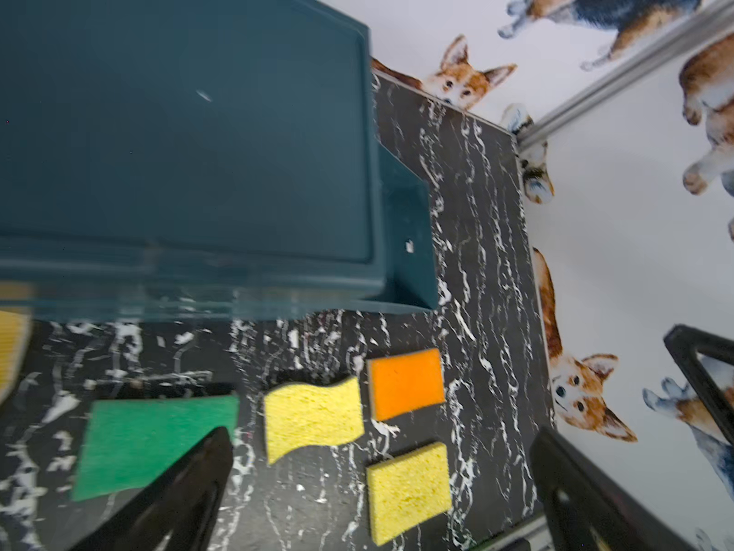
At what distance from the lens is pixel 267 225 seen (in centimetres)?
16.1

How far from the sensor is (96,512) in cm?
27.7

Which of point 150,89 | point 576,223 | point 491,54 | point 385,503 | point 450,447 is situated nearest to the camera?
point 150,89

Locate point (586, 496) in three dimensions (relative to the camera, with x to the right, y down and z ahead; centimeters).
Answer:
(5.3, 5.0, 7.2)

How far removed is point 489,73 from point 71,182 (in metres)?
0.653

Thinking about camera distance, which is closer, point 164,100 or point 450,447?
point 164,100

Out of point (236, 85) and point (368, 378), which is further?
point (368, 378)

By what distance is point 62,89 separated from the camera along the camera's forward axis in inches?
5.16

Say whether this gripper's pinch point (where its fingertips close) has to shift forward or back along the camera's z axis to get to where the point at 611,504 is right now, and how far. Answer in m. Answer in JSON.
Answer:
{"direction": "back", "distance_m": 0.031}

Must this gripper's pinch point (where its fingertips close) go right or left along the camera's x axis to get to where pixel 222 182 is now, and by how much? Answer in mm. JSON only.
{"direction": "left", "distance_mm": 76}

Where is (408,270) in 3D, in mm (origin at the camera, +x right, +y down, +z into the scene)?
(61, -8, 443)

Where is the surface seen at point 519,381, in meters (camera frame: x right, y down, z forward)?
(0.278, 0.181, 0.549)

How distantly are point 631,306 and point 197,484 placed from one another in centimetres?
70.7

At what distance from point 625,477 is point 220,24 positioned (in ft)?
2.654

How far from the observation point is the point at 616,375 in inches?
21.95

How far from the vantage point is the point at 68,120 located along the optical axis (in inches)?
5.13

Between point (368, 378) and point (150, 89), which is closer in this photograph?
point (150, 89)

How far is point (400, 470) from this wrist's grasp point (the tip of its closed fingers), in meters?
0.353

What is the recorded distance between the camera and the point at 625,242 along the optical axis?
55.7 centimetres

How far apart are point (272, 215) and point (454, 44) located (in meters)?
0.531

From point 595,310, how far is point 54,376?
2.602ft

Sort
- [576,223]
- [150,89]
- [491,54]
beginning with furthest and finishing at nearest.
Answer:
[576,223] > [491,54] > [150,89]

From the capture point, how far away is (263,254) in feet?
0.515

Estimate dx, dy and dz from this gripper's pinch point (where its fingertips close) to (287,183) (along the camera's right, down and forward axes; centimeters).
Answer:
(-4.8, -9.6, 7.4)

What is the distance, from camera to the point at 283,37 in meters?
0.184

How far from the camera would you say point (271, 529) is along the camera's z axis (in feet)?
1.095

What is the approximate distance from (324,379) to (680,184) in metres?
0.652
